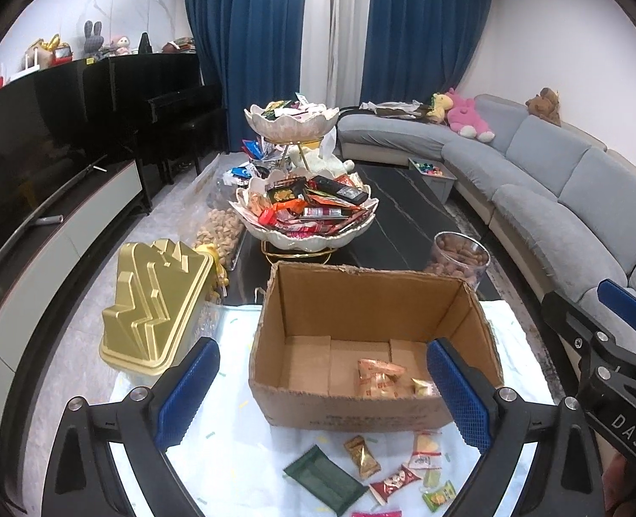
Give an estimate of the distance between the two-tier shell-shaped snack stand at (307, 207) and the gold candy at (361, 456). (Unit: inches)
Approximately 15.6 inches.

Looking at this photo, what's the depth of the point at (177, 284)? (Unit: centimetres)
Approximately 29.9 centimetres.

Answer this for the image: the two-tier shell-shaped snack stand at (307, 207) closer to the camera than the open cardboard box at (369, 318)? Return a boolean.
False

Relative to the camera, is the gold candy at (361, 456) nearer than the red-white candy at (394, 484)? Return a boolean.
False

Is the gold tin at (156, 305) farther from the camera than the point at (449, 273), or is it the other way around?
The point at (449, 273).

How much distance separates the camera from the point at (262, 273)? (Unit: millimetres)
Approximately 504 millimetres.

